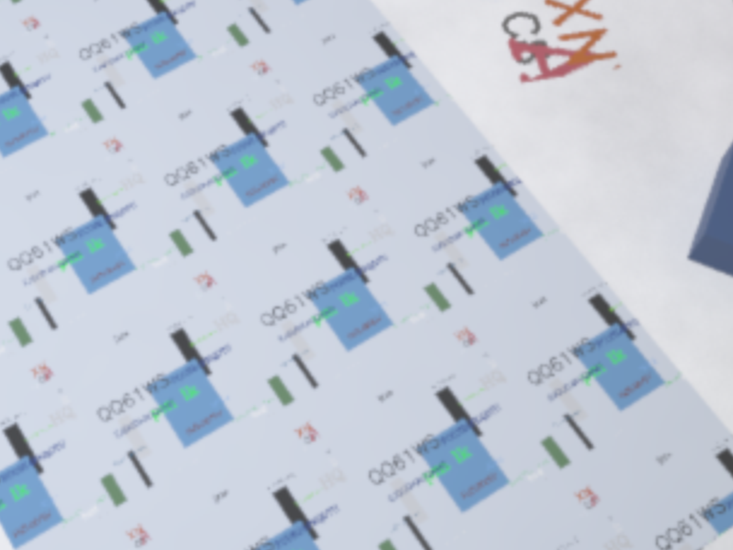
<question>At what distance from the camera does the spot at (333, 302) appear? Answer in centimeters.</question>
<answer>45.3cm</answer>
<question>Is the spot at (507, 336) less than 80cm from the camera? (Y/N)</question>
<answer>Y</answer>
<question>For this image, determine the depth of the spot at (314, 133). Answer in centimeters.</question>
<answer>48.0cm</answer>
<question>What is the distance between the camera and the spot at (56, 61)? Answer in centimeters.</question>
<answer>48.2cm</answer>
